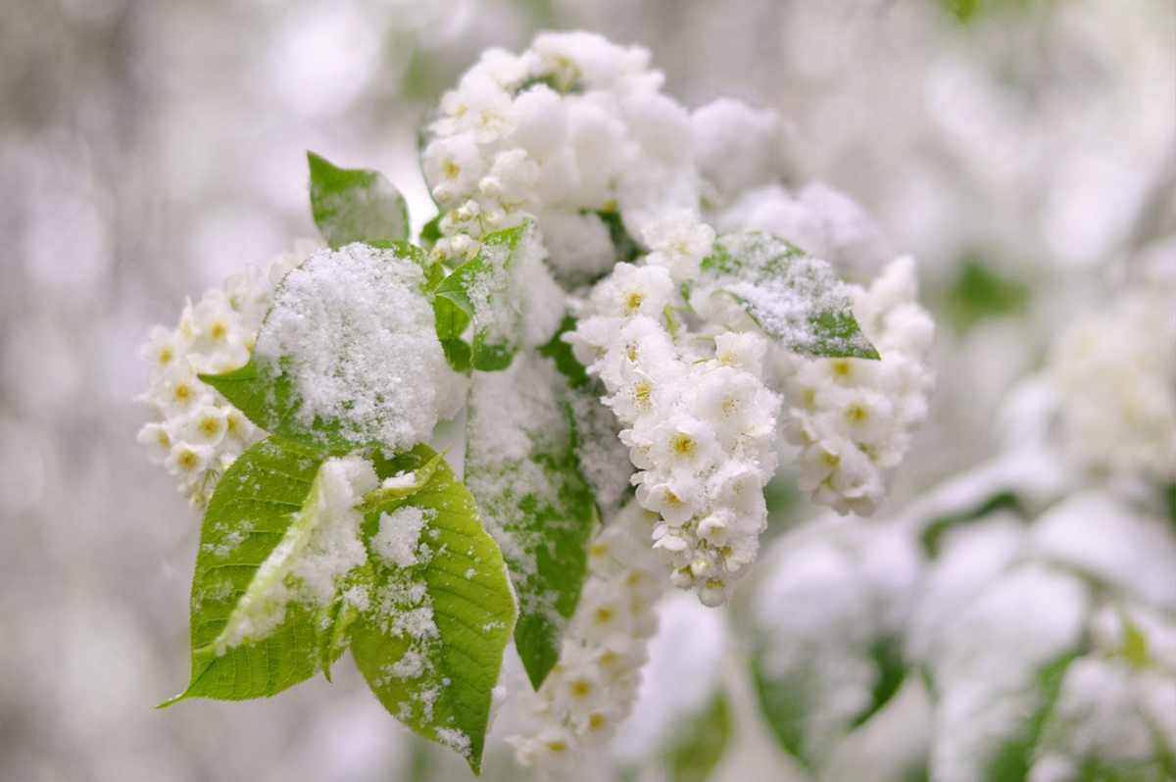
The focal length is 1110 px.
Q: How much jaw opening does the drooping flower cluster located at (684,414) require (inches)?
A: About 1.2 inches
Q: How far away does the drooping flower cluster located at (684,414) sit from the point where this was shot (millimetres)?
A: About 210 millimetres
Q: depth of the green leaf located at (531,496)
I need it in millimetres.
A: About 240 millimetres
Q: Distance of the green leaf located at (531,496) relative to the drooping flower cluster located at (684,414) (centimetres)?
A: About 4.6 centimetres
